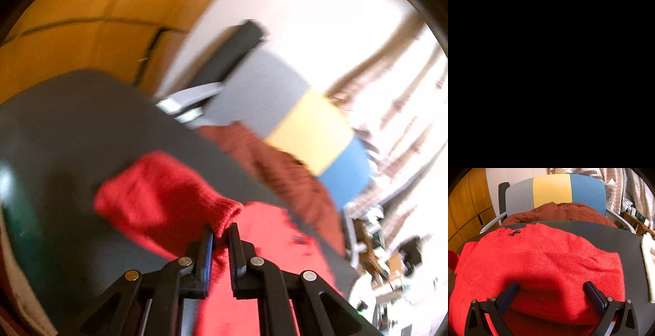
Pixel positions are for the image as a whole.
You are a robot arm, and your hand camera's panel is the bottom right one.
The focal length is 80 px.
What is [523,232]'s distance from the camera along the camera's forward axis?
208 millimetres

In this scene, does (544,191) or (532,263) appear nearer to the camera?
(532,263)

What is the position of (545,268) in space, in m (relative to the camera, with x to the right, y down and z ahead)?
(-0.008, 0.014, 0.109)

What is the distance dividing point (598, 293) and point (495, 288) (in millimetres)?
146

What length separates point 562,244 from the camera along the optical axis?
164 millimetres

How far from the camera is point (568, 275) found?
0.11m

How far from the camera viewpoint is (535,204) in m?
0.66

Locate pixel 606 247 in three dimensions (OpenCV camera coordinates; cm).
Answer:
(14.3, -2.7, 17.0)

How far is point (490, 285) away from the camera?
99mm

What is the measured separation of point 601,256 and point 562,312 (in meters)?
0.11

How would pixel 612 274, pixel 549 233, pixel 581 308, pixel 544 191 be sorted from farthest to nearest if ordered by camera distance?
pixel 544 191 > pixel 549 233 > pixel 612 274 > pixel 581 308

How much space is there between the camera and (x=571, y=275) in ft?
0.36

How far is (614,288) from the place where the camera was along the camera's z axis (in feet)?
0.28

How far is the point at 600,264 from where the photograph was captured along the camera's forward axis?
11.0 centimetres

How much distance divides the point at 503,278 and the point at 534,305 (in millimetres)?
65

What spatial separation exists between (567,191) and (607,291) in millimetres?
808

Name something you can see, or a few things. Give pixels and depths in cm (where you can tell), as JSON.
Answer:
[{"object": "cream garment", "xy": [648, 261]}, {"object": "brown quilted jacket", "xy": [561, 212], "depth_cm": 38.5}, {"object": "dark table", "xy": [616, 238], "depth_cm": 19.7}, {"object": "red knit sweater", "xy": [543, 261], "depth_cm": 11.6}]
